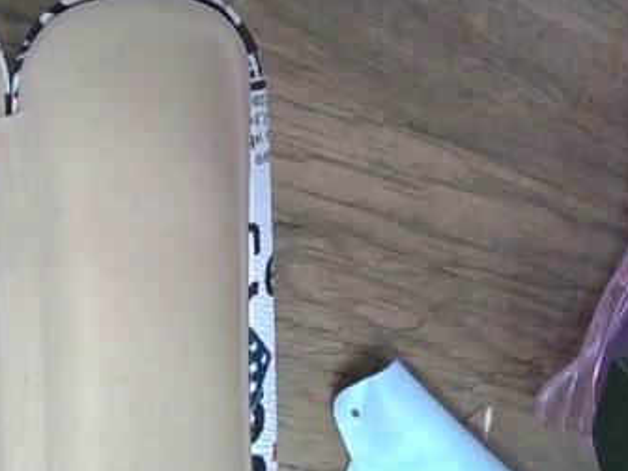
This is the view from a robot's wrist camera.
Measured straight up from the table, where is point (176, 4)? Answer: ~37 millimetres.
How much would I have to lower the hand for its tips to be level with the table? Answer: ~100 millimetres.
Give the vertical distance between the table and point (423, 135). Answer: ~0 millimetres.
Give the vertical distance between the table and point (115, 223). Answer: ~16 millimetres.
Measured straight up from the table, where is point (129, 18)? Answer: ~30 millimetres.
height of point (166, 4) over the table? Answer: ~35 millimetres.
